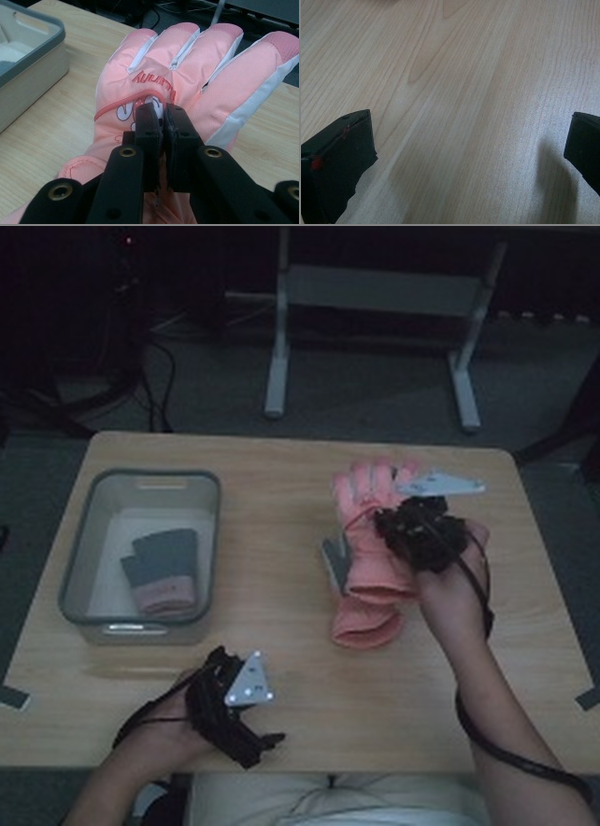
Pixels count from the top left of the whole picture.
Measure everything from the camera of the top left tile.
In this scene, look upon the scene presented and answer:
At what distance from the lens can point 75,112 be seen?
322 millimetres

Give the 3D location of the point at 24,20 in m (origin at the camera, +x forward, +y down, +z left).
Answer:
(0.357, -0.169, 0.229)

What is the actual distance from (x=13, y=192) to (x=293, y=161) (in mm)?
391

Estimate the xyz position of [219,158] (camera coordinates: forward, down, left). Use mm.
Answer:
(70, 16, -24)

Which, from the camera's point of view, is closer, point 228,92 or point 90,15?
point 228,92

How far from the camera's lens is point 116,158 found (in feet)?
0.223

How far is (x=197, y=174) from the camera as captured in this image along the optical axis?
70 millimetres

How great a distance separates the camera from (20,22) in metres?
0.365

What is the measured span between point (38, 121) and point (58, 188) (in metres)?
0.289

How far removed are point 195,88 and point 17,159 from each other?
0.868ft

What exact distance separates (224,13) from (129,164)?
2006mm

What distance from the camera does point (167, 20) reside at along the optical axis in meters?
1.679

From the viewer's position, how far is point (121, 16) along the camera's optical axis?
169.4 centimetres

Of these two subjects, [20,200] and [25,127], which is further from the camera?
[25,127]

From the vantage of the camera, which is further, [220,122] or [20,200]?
[20,200]

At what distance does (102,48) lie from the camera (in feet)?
1.403

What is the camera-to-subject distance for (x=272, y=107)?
374 millimetres
